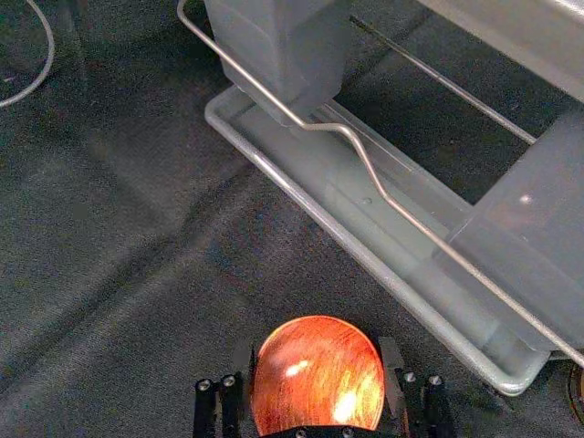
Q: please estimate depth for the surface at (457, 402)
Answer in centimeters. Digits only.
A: 17.8
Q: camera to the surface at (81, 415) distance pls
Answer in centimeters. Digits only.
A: 18.2
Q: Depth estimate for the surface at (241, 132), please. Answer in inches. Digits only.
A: 9.0
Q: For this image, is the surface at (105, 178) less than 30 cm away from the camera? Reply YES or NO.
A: YES
